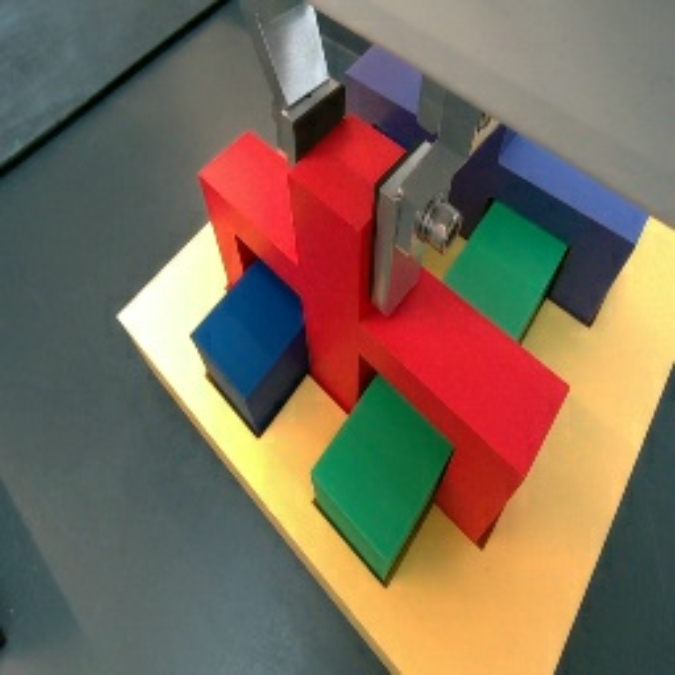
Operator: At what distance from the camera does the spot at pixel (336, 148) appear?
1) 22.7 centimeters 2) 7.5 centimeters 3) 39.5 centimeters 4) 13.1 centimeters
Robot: 4
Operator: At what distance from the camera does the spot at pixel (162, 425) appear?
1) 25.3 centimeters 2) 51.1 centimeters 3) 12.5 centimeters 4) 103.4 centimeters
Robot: 1
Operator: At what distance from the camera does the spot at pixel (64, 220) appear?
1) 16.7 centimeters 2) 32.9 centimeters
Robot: 2
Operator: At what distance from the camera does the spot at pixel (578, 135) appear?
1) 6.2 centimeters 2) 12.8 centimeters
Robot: 1
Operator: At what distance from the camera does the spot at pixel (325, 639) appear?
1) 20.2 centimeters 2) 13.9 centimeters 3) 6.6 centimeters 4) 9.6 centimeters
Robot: 1
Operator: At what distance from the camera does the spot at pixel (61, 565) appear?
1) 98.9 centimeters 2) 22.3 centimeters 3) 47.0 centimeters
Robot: 2
